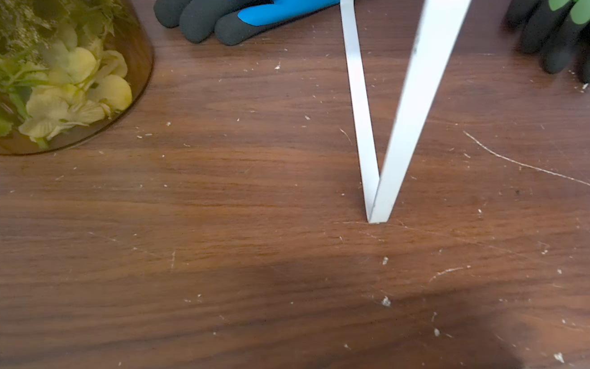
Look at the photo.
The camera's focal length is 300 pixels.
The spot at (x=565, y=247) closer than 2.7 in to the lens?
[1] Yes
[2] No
2
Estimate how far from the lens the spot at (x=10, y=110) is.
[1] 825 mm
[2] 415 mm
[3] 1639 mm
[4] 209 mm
4
